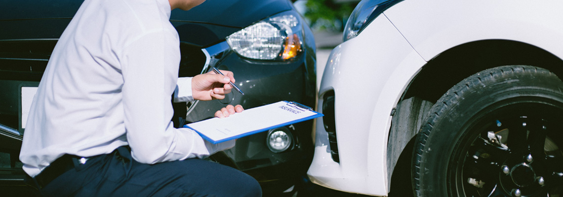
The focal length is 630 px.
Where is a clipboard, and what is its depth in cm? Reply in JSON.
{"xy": [252, 121], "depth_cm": 173.0}
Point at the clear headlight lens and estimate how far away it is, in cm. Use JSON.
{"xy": [269, 39], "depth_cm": 211.9}
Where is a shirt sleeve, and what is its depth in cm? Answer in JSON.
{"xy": [156, 103], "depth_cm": 151.6}
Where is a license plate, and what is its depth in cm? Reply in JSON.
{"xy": [26, 103], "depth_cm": 194.6}
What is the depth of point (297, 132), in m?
2.081
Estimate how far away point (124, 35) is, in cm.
150.5
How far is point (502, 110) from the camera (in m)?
1.751
